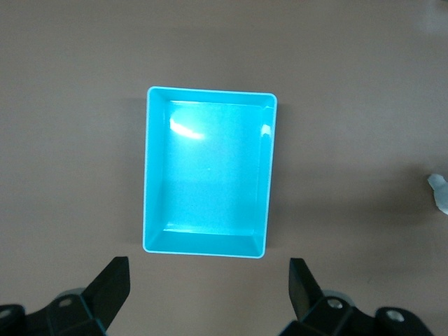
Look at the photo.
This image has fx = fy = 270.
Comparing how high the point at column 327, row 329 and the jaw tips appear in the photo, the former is lower.
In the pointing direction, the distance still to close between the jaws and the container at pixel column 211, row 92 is 13.9 inches.
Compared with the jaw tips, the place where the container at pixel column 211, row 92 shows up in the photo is higher.
